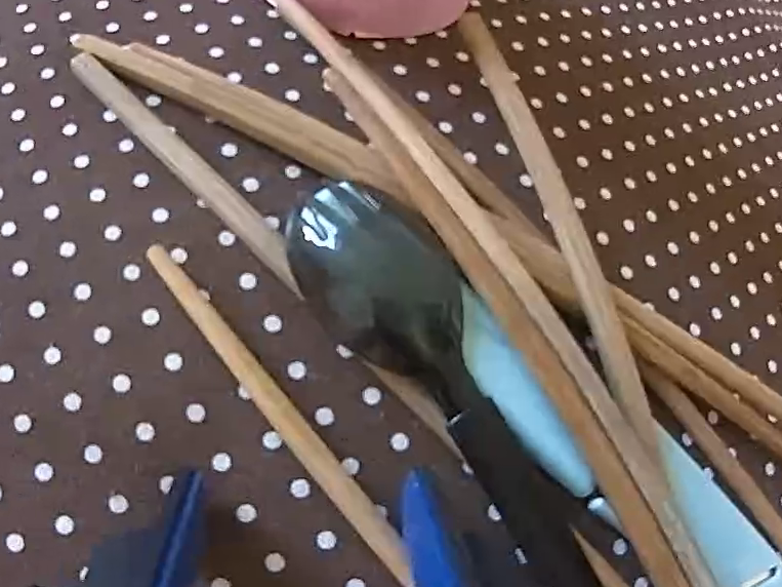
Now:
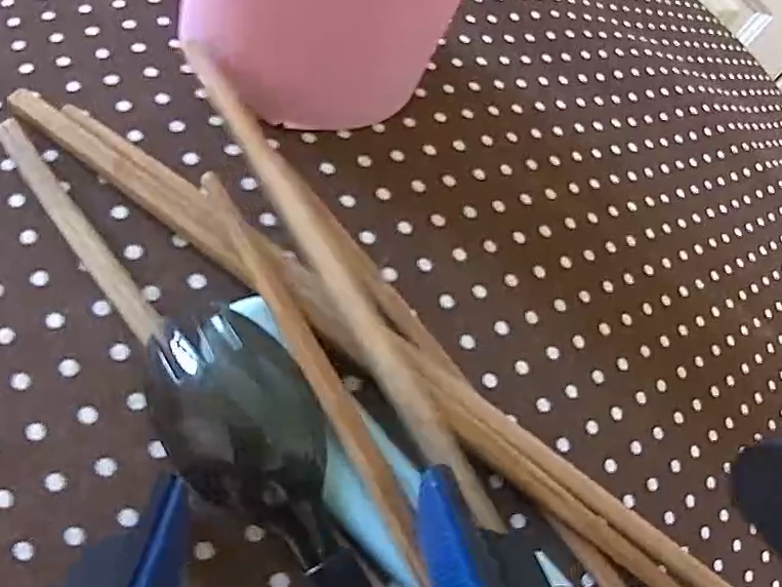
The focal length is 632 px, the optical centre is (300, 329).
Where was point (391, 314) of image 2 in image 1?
[478, 192]
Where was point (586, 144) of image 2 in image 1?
[634, 43]
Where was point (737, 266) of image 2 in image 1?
out of view
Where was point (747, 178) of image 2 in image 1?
out of view
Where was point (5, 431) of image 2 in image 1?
[119, 319]
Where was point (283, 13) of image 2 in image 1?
out of view
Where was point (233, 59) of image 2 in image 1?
out of view
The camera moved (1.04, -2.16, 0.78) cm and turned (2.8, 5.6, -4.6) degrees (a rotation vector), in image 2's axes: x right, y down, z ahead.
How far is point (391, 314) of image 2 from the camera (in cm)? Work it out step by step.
Same point in image 1: (478, 192)
Lens distortion: too large to triangulate
Depth: about 15.5 cm
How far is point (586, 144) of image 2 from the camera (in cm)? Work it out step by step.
Same point in image 1: (634, 43)
Lens distortion: too large to triangulate
Depth: about 20.8 cm
